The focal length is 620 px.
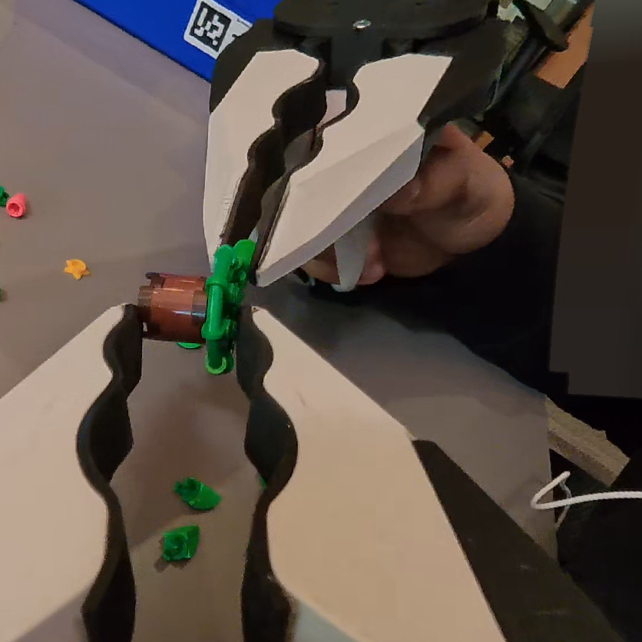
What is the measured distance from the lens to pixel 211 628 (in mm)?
171

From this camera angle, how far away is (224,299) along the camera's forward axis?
0.441ft

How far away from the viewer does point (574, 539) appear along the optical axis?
287mm

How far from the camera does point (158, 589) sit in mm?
169

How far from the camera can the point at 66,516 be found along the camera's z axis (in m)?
0.074

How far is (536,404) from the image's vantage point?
1.207 feet
